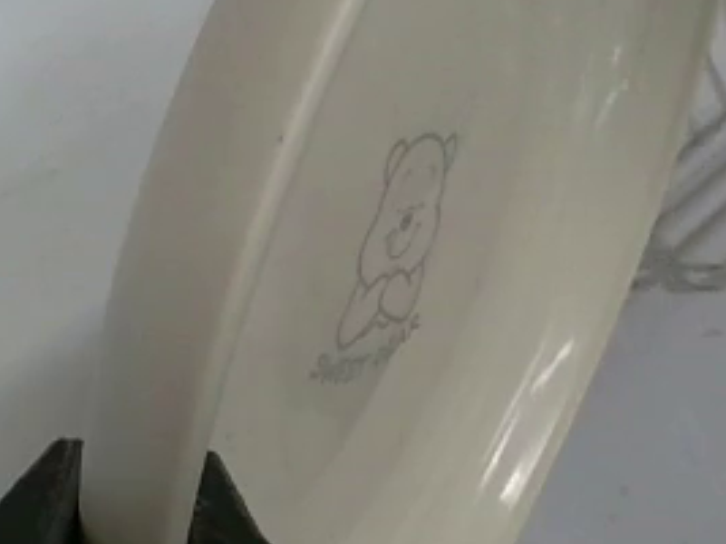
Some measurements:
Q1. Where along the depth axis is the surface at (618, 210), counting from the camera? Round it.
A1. 10 inches

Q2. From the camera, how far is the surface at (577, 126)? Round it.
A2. 10 inches

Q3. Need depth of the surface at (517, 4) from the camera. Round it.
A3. 8 inches

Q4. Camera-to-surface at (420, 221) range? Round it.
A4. 8 inches

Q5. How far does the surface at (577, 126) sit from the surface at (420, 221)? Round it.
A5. 2 inches

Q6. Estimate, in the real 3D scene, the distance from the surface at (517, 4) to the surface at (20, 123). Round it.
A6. 10 inches

